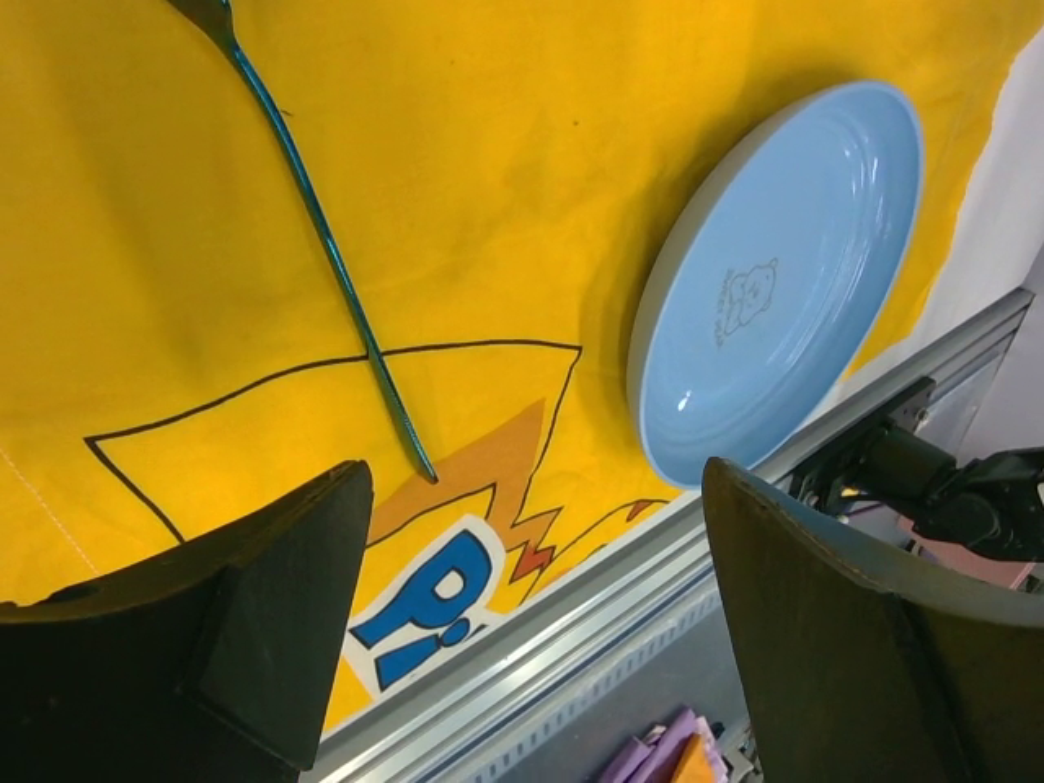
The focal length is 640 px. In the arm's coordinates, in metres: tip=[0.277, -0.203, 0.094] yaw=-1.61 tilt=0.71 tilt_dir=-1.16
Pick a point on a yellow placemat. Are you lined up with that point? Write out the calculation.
Yellow placemat: pixel (506, 154)
Spot straight below the gripper: (387, 349)
Error right in the picture ≈ 0.046 m
Error up in the picture ≈ 0.053 m
Picture right, in the arm's axes = (cos(yaw), sin(yaw)) = (cos(-1.61), sin(-1.61)) = (-0.039, -0.999)
Picture up, in the arm's axes = (-sin(yaw), cos(yaw)) = (0.999, -0.039)
Move = error right * picture right + error up * picture up = 0.046 * (-0.039, -0.999) + 0.053 * (0.999, -0.039) = (0.051, -0.048) m
Target = tip + move = (0.277, -0.203) + (0.051, -0.048) = (0.328, -0.251) m
Distance to move = sqrt(0.051^2 + (-0.048)^2) = 0.070 m
Lined up (within 0.02 m)? 0.070 >= 0.02, so no
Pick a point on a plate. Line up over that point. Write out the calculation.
Plate: pixel (777, 265)
Spot straight below the gripper: (387, 349)
Error right in the picture ≈ 0.204 m
Error up in the picture ≈ -0.023 m, ignoring height (the point only appears above the landing spot because of the viewpoint)
Picture right, in the arm's axes = (cos(yaw), sin(yaw)) = (cos(-1.61), sin(-1.61)) = (-0.039, -0.999)
Picture up, in the arm's axes = (-sin(yaw), cos(yaw)) = (0.999, -0.039)
Move = error right * picture right + error up * picture up = 0.204 * (-0.039, -0.999) + (-0.023) * (0.999, -0.039) = (-0.031, -0.203) m
Target = tip + move = (0.277, -0.203) + (-0.031, -0.203) = (0.246, -0.406) m
Distance to move = sqrt((-0.031)^2 + (-0.203)^2) = 0.205 m
Lined up to begin with (within 0.02 m)? 0.205 >= 0.02, so no
